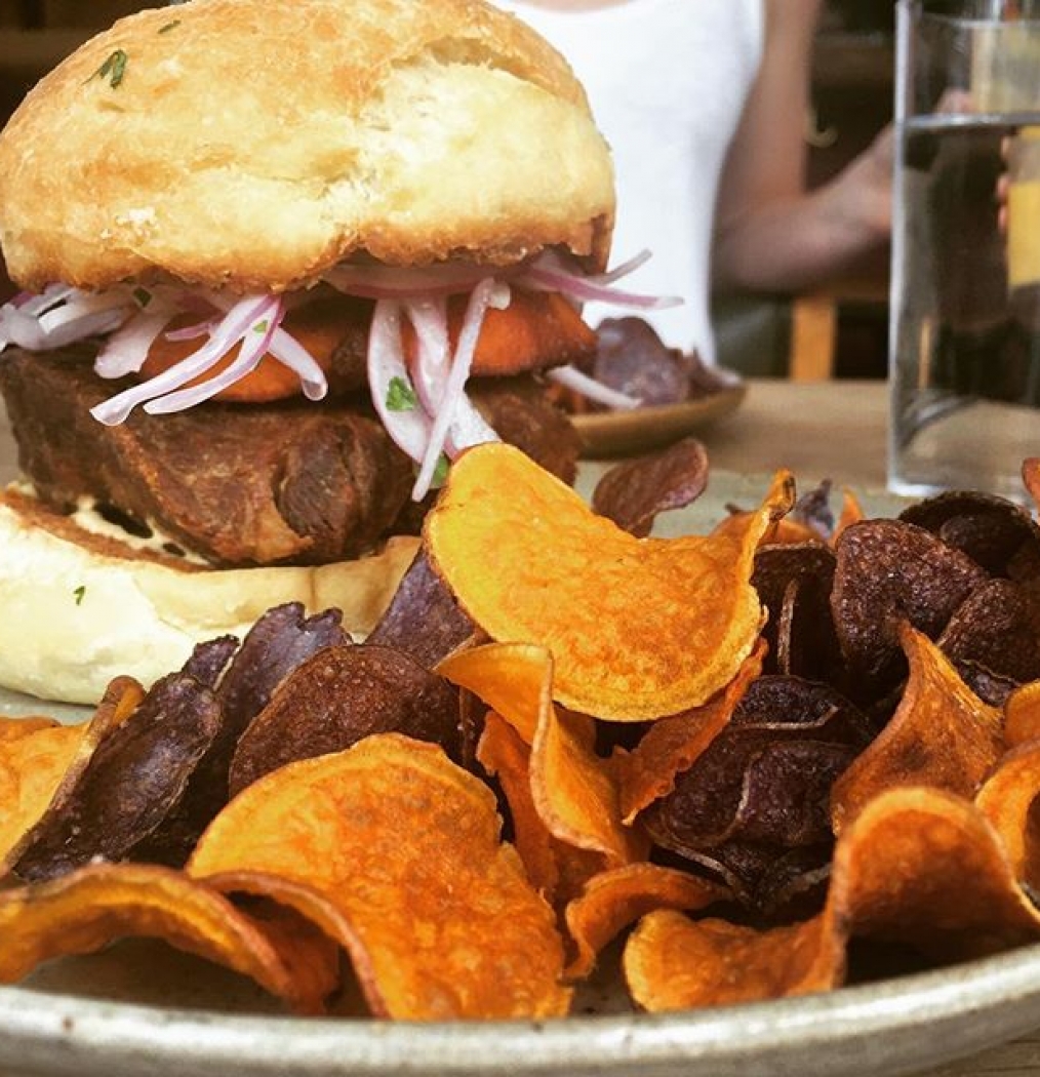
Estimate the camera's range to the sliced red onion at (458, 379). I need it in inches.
~16 in.
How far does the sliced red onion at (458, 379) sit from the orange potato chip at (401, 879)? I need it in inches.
~5 in.
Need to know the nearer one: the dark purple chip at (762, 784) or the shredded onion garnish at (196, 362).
The dark purple chip.
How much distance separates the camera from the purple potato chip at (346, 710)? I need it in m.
~0.31 m.
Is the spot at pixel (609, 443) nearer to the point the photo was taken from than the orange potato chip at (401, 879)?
Nope.
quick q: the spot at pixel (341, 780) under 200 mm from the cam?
Nope.
